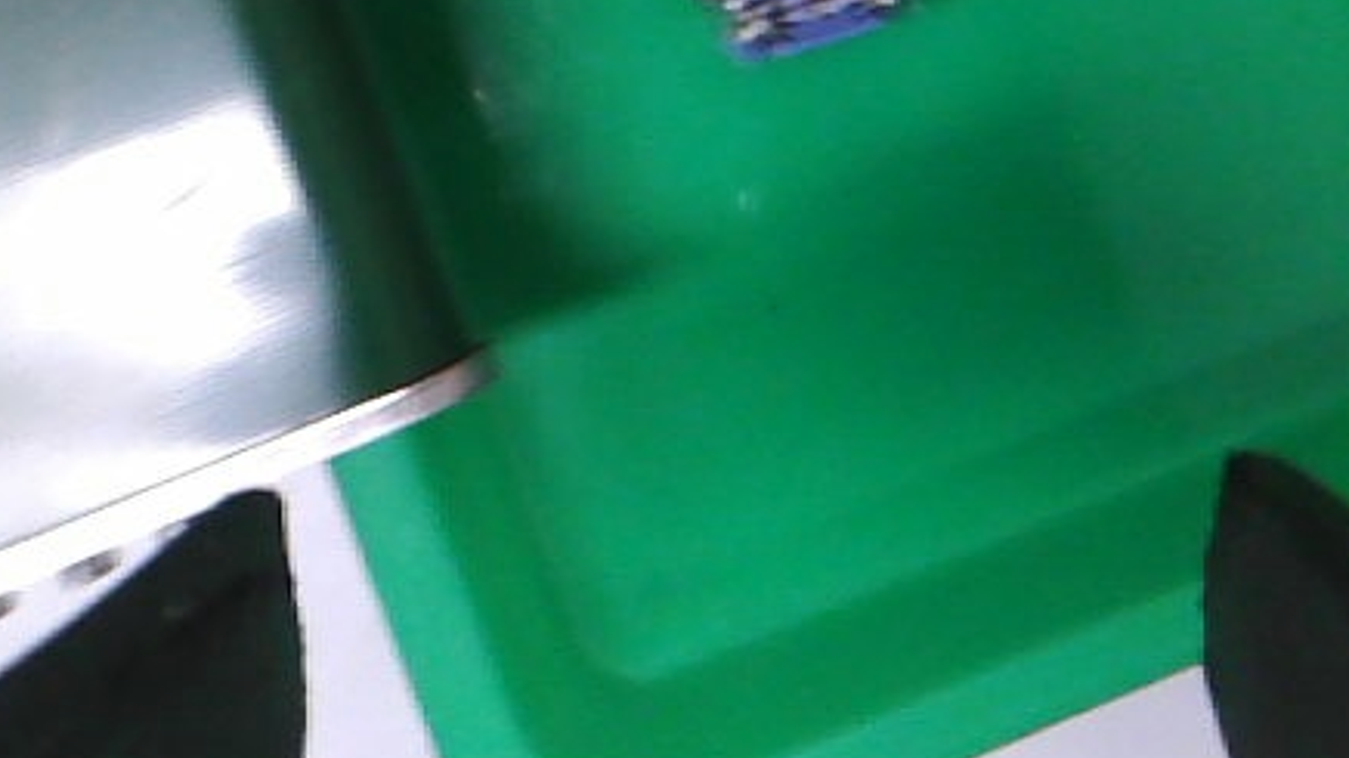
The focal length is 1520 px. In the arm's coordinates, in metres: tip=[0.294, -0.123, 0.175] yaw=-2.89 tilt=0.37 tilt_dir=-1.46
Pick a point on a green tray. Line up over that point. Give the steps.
Green tray: pixel (1297, 119)
Spot straight below the gripper: (723, 357)
Offset right in the picture ≈ 0.110 m
Offset up in the picture ≈ 0.042 m
Picture right, in the arm's axes = (cos(yaw), sin(yaw)) = (cos(-2.89), sin(-2.89)) = (-0.969, -0.249)
Picture up, in the arm's axes = (-sin(yaw), cos(yaw)) = (0.249, -0.969)
Move = offset right × picture right + offset up × picture up = 0.110 × (-0.969, -0.249) + 0.042 × (0.249, -0.969) = (-0.096, -0.068) m
Target = tip + move = (0.294, -0.123) + (-0.096, -0.068) = (0.198, -0.191) m
Length of the move = √((-0.096)² + (-0.068)²) = 0.118 m
Lined up already (within 0.02 m)? 0.118 ≥ 0.02, so no
